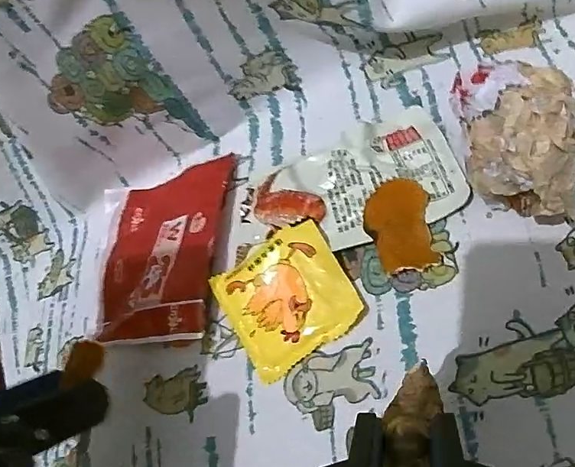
* **the point at (202, 274) z-depth:** 242 mm
* **range to the point at (537, 224):** 182 mm
* **less depth (the point at (165, 206) vs the point at (356, 171)):** the point at (356, 171)
